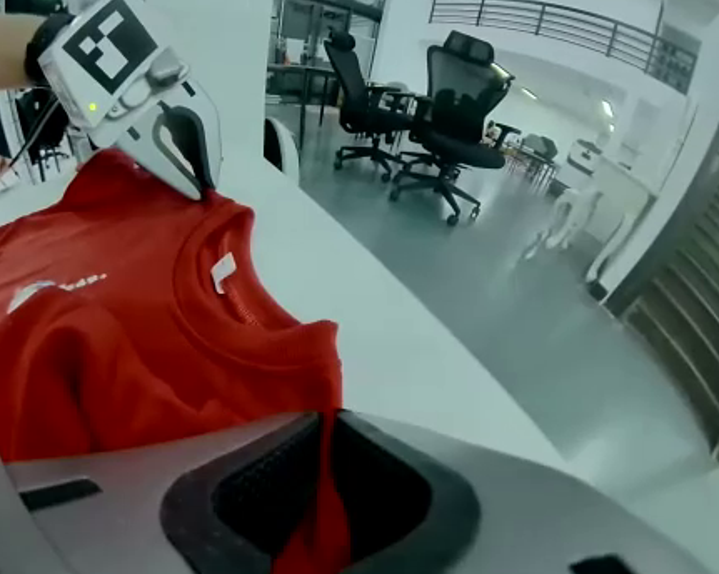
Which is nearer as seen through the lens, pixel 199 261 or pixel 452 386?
pixel 452 386

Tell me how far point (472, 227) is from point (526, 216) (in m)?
0.992

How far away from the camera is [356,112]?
168.4 cm

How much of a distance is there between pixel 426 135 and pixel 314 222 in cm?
138.6

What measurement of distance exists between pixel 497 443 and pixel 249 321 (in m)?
0.162

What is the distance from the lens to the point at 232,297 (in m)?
0.155

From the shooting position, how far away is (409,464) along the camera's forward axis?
67 mm

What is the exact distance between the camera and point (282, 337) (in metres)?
0.133

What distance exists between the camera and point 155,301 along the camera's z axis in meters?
0.133

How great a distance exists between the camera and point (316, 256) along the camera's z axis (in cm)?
20.2

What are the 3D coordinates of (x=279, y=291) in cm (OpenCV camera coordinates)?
(-5.5, 0.3, 16.7)

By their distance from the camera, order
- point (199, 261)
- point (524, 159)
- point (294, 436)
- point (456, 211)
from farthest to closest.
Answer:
point (524, 159) > point (456, 211) > point (199, 261) > point (294, 436)

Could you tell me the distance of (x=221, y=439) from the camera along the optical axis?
0.232ft

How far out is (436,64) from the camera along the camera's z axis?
4.243 feet

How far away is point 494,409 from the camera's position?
5.27 inches

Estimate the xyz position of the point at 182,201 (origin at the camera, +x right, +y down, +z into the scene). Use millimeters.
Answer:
(-178, -89, 212)

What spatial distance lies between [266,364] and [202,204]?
190 millimetres

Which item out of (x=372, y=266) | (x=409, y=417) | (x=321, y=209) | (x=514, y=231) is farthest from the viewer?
(x=514, y=231)

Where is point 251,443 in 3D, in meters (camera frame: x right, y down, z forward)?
(-0.035, 0.053, 0.071)

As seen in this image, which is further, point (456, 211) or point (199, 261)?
point (456, 211)

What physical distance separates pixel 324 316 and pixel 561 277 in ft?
5.977

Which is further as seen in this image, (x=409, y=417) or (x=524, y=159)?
(x=524, y=159)

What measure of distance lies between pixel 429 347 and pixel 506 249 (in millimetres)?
1611
